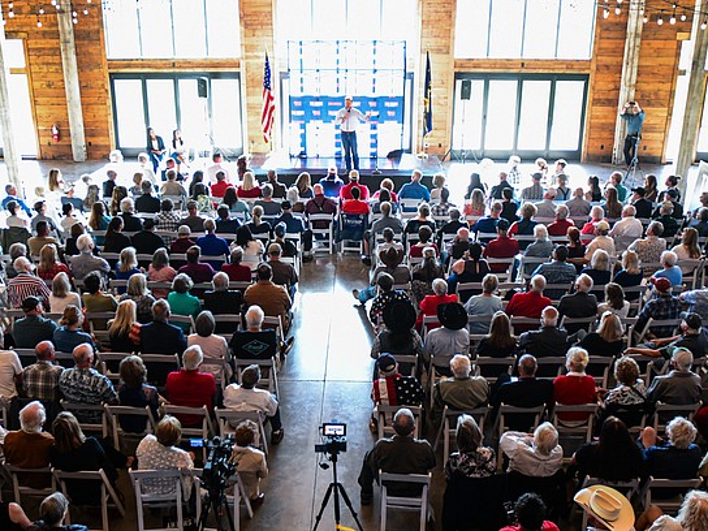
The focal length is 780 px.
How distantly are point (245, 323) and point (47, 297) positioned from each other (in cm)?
260

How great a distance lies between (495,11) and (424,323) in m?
13.1

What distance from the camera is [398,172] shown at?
16115 mm

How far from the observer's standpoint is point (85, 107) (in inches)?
786

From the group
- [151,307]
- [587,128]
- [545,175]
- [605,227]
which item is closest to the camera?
[151,307]

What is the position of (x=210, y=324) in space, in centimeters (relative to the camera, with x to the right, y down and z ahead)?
(-132, 54, 713)

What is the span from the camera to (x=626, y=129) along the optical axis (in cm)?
1865

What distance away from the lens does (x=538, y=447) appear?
547 cm

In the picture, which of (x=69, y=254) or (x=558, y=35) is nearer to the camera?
(x=69, y=254)

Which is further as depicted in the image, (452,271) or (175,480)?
(452,271)

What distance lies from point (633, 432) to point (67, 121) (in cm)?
1749

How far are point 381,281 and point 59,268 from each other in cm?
391

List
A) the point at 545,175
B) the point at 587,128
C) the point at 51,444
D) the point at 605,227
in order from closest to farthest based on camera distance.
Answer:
the point at 51,444
the point at 605,227
the point at 545,175
the point at 587,128

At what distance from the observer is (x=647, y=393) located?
6713 millimetres

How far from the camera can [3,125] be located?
626 inches

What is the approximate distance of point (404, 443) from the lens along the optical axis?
570 cm

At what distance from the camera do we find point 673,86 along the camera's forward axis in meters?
19.2

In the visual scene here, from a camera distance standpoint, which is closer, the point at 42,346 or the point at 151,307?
the point at 42,346

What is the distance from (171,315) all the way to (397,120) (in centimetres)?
1168

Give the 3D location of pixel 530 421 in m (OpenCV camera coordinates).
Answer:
(1.50, 1.33, 6.75)

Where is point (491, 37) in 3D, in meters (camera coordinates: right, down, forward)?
(3.35, -5.61, 19.23)

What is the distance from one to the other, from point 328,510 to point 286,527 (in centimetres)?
39

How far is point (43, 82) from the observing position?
19.7 m
